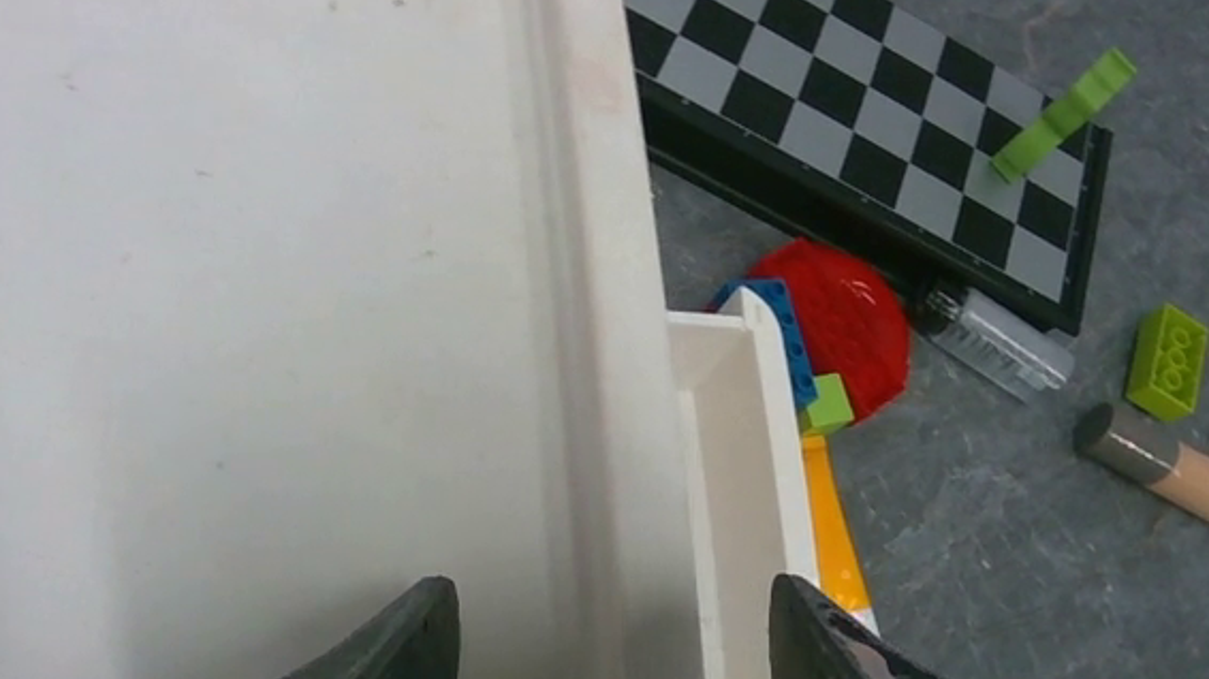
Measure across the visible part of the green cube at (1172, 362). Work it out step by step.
True size ≈ 4.1 cm
Edge pixels: (1135, 354), (1202, 369)
Size in the image = √((1202 - 1135)² + (369 - 354)²) = 69 px
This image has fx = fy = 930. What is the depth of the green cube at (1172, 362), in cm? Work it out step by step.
Distance from the camera = focal length × true size / size in the image = 930 × 4.1 / 69 = 55.3 cm
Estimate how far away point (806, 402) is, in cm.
43.3
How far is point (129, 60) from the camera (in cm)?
16.5
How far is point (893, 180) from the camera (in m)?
0.492
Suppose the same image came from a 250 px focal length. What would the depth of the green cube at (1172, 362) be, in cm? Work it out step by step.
Distance from the camera = focal length × true size / size in the image = 250 × 4.1 / 69 = 14.9 cm
